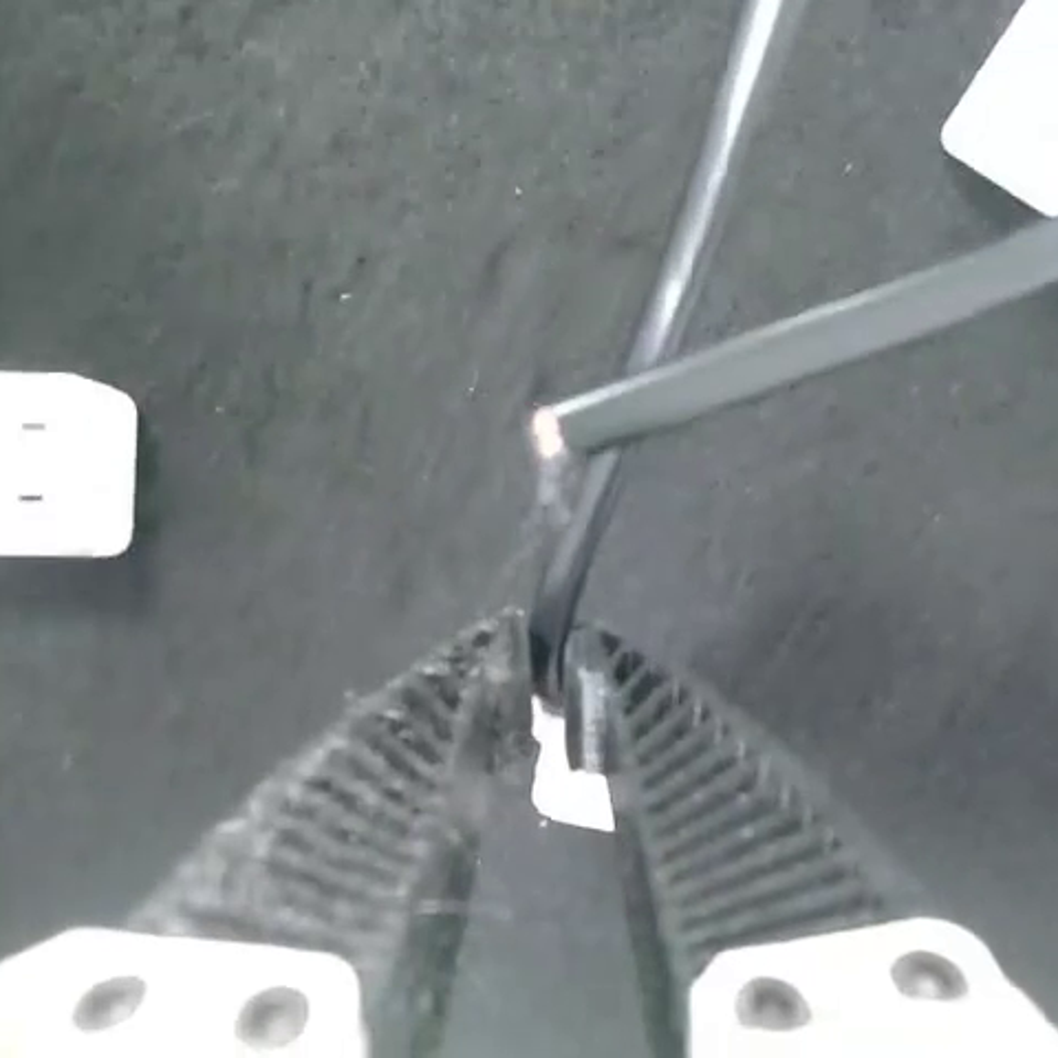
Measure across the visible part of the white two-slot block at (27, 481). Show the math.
True size ≈ 3.3 cm
Edge pixels: (27, 373), (27, 556)
Size in pixels = 556 − 373 = 183 px
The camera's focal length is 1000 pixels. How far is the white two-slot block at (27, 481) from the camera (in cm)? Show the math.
Distance from the camera = focal length × true size / size in pixels = 1000 × 3.3 / 183 = 18.0 cm
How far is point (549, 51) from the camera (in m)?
0.19
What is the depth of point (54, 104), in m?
0.18
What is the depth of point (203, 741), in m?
0.18
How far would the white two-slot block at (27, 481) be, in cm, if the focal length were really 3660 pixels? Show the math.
Distance from the camera = focal length × true size / size in pixels = 3660 × 3.3 / 183 = 66.0 cm
